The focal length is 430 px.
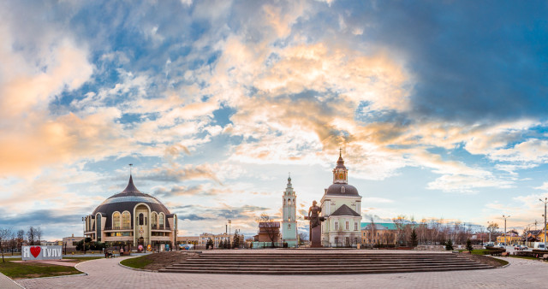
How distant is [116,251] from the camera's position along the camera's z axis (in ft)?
234

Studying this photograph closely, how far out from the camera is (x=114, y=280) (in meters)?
22.7

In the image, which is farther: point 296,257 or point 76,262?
point 76,262

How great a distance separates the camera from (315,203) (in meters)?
43.8

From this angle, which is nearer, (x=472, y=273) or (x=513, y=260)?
(x=472, y=273)

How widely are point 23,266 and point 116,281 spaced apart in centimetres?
1182

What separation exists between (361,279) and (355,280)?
62 centimetres

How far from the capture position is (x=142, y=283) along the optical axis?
2111 centimetres

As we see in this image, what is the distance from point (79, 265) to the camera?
33.0 m

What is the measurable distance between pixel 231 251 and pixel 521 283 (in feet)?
67.9

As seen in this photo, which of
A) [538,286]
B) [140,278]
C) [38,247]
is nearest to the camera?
[538,286]

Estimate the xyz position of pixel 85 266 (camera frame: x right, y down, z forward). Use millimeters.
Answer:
(-14083, 9101, 32438)

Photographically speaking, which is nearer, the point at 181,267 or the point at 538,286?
the point at 538,286

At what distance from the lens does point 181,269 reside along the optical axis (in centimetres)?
2748

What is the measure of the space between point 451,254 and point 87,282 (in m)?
26.3

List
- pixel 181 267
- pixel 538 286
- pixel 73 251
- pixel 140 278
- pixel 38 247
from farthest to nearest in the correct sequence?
pixel 73 251 > pixel 38 247 > pixel 181 267 > pixel 140 278 > pixel 538 286

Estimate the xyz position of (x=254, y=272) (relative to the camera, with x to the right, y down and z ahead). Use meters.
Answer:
(-1.13, 7.52, 25.53)

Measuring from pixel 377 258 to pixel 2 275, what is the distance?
22.0 m

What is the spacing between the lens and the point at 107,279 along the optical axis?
23.1 m

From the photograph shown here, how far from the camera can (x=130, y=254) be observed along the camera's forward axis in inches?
2260

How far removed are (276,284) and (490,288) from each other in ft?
31.2

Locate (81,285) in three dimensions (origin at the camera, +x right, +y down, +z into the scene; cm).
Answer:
(-898, 658, 2031)

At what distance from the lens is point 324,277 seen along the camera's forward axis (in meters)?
23.6
